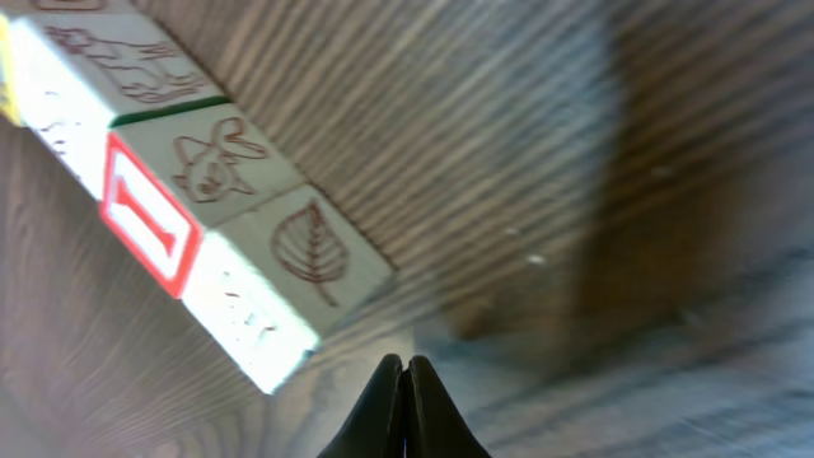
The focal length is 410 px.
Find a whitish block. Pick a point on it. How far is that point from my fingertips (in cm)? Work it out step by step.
Where the fingertips would meet: pixel (402, 378), depth ≈ 9.5 cm
Whitish block: pixel (106, 74), depth ≈ 8.9 cm
Forward = object depth - fingertip depth = 8.9 - 9.5 = -0.6 cm
Right of the fingertips ≈ -6.4 cm
Down from the fingertips ≈ -6.8 cm
Total distance = √(forward² + right² + down²) = √((-0.6)² + (-6.4)² + (-6.8)²) = 9.4 cm
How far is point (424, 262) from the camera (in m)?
0.096
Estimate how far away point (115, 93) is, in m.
0.087
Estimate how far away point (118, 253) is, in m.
0.179
